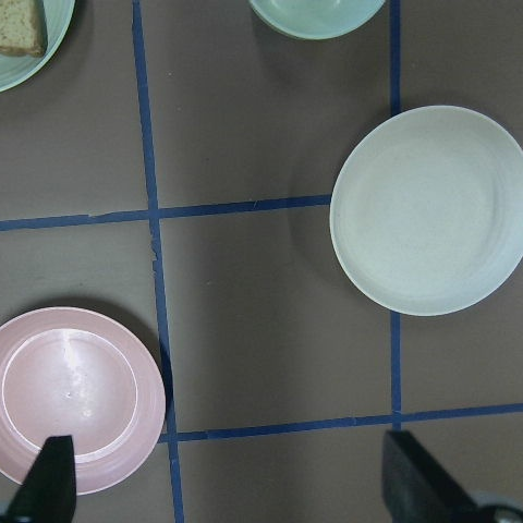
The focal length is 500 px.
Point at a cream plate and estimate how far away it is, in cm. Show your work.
Location: (433, 210)
Edges: (430, 106), (430, 315)
Size in pixels = 315 - 106 = 209 px
Actual size ≈ 20.3 cm
Depth = focal length × actual size / size in pixels = 500 × 20.3 / 209 = 48.6 cm
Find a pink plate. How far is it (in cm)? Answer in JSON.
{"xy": [65, 400], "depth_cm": 53.5}
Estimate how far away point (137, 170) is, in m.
0.497
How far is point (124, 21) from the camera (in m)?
0.473
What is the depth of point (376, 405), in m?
0.543
